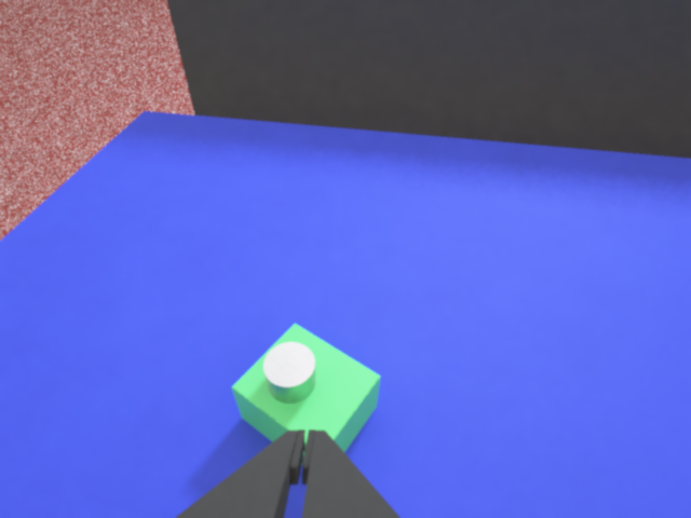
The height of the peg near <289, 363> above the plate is 2 cm.
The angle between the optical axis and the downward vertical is 46 deg.
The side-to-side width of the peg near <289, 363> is 3 cm.
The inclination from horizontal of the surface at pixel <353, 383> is 0 deg.
